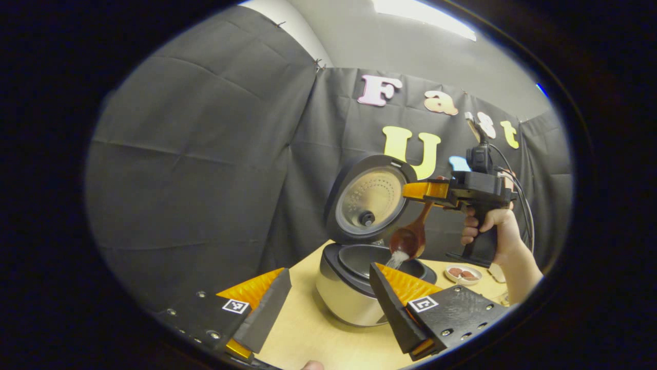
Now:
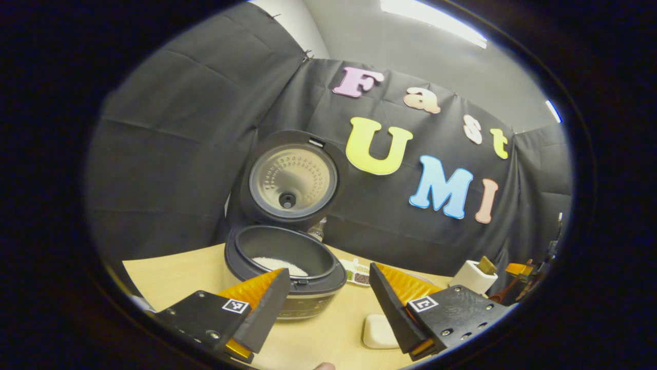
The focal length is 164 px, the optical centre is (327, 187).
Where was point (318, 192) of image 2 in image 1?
[390, 207]
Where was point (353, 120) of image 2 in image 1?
[385, 130]
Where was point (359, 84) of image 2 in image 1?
[381, 92]
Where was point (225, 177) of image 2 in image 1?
[268, 199]
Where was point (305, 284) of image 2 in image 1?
hidden
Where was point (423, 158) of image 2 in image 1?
[451, 159]
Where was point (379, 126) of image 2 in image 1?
[410, 133]
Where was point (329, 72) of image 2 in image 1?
[348, 81]
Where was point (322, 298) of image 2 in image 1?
hidden
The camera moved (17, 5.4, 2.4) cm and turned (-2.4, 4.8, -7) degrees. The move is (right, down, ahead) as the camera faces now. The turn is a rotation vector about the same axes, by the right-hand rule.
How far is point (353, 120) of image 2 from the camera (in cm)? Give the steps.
Match in image 1: (385, 130)
Lens distortion: too large to triangulate
Depth ~ 91.6 cm
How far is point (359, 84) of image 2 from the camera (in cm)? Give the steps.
Match in image 1: (381, 92)
Lens distortion: too large to triangulate
Depth ~ 95.9 cm
